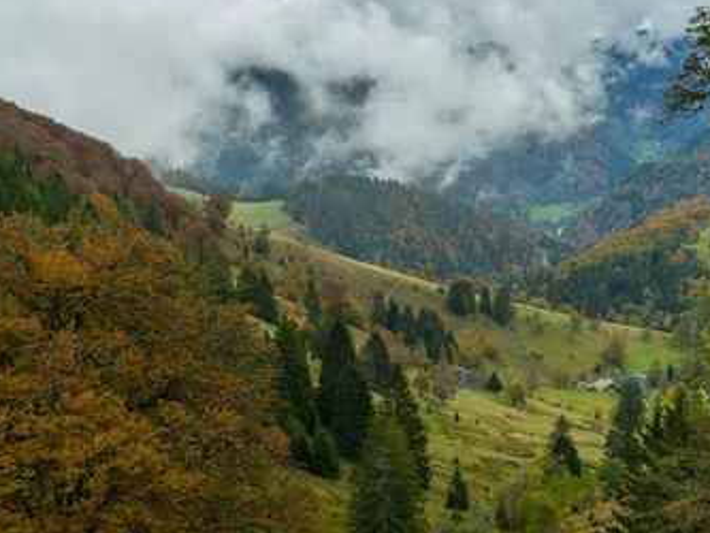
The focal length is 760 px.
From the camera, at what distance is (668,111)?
1767cm

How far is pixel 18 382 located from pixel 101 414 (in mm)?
2388

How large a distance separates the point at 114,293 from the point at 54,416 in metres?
4.80

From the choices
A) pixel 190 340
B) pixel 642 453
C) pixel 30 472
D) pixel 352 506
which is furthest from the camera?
pixel 352 506

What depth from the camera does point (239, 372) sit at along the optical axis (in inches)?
1158

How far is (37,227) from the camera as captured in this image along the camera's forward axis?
2686 cm

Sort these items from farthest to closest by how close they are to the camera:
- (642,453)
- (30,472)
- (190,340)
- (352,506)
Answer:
(352,506) → (642,453) → (190,340) → (30,472)

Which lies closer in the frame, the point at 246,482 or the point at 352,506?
the point at 246,482

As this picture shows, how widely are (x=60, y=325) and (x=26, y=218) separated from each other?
12.6ft

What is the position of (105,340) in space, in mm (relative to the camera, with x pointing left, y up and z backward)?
(7345, -2183, -22680)

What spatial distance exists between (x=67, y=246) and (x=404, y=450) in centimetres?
4348

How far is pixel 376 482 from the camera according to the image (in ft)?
200

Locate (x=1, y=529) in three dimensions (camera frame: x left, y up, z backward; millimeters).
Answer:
(9092, -6787, -19785)

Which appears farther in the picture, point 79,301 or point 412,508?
point 412,508

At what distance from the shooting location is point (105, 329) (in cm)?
2428

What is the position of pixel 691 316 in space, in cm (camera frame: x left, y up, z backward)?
(-1583, -236, -3511)

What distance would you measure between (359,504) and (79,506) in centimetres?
4481

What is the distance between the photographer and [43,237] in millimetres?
26258

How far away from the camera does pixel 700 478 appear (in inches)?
1169

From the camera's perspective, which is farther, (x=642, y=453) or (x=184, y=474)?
(x=642, y=453)

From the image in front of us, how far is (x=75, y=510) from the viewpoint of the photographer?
21.2 meters

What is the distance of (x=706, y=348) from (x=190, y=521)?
21368 mm

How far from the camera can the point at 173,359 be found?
24.6m
